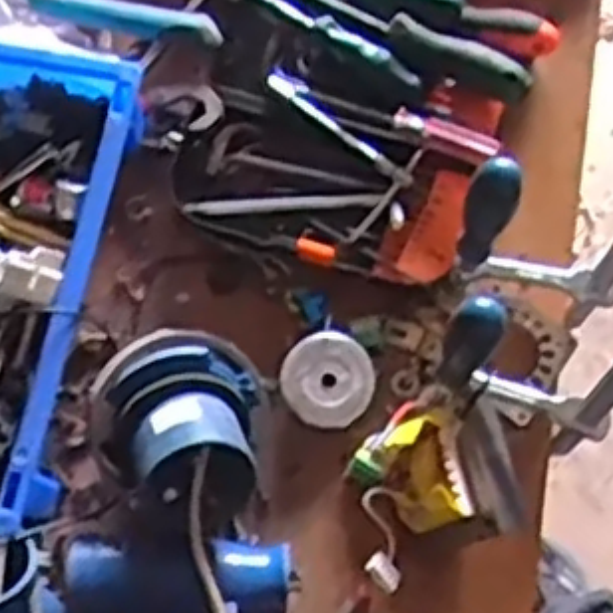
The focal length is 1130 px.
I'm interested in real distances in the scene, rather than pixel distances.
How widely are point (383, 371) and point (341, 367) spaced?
0.034 metres

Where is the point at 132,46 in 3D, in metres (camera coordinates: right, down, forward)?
(-0.132, -0.197, 0.858)

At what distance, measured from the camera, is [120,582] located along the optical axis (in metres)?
0.703

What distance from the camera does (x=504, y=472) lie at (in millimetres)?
720

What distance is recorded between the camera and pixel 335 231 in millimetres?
807

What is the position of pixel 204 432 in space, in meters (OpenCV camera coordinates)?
(-0.060, 0.075, 0.690)

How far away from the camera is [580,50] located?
851 millimetres

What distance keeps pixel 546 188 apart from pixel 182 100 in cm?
27.5

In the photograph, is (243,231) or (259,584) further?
(243,231)

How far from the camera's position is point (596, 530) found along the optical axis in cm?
145.4

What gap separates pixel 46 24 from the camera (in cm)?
84.8

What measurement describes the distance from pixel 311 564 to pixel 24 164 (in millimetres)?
328

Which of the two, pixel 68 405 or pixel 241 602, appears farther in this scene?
pixel 68 405

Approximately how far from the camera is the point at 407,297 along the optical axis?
0.804 meters

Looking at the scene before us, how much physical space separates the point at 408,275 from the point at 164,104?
0.221 meters

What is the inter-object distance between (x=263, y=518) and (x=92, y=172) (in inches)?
10.04

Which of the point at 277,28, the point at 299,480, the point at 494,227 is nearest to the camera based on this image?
the point at 494,227

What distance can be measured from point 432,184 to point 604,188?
0.909m

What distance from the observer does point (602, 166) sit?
1660 millimetres

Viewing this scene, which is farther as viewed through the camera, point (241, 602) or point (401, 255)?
point (401, 255)

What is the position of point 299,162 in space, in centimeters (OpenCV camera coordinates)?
(-0.5, -10.7, 83.4)

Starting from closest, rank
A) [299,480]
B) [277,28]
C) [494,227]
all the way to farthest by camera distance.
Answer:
[494,227], [299,480], [277,28]

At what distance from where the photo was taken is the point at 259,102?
2.741 feet
